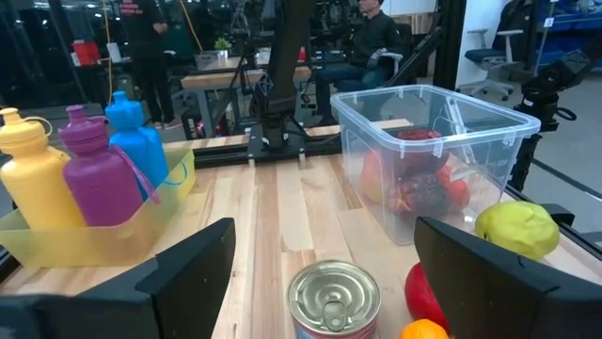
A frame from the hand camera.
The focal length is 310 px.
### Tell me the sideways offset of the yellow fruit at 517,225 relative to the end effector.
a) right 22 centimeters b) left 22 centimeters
a

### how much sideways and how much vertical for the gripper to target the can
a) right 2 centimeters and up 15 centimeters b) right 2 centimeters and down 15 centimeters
b

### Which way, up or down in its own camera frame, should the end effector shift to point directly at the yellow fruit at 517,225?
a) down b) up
a

